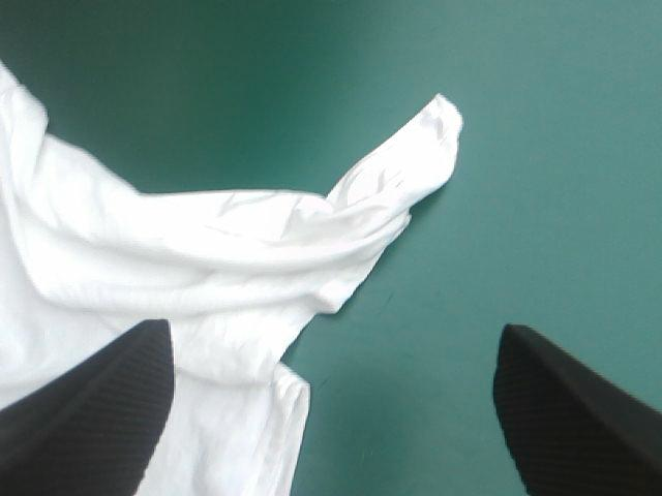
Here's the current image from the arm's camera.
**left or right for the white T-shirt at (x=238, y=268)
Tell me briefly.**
I'd say left.

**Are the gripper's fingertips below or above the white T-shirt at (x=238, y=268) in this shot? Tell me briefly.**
In the shot, the gripper's fingertips are below the white T-shirt at (x=238, y=268).

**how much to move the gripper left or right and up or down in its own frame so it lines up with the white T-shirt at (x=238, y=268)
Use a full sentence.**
It's 7.5cm to the left and 10.5cm down in the gripper's frame.

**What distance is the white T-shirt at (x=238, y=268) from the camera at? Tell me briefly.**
It's about 41.0cm away.

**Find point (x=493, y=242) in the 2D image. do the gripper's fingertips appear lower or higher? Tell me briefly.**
In the 2D image, the gripper's fingertips appear lower than point (x=493, y=242).

